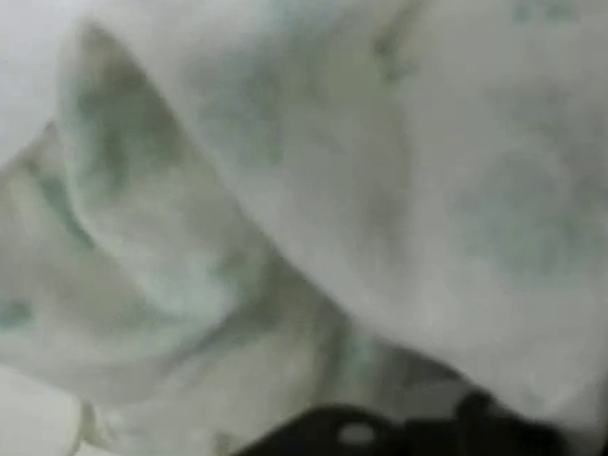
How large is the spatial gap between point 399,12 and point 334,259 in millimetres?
32

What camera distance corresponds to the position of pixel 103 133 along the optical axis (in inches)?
5.74

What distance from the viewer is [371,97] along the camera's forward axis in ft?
0.435

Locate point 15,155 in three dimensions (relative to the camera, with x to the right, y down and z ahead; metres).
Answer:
(-0.046, -0.011, 0.168)

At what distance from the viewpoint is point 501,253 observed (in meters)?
0.131

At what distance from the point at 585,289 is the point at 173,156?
0.058 m

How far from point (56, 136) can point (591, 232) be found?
7.9cm

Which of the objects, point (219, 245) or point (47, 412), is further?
point (47, 412)

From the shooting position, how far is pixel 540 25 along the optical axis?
0.126 meters

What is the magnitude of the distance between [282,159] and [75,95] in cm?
3.3

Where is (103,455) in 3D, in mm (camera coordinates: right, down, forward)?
(-40, 46, 213)

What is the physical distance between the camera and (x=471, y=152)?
0.131 m

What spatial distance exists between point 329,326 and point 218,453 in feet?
0.104

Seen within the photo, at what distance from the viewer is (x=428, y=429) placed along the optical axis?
13.0cm

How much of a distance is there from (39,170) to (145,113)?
24mm

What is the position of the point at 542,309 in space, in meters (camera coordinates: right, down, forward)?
(0.030, 0.010, 0.130)

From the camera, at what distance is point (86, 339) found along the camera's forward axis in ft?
0.516

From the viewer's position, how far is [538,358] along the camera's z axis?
0.129 meters

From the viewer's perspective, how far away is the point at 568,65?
0.411ft

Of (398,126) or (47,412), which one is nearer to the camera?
(398,126)
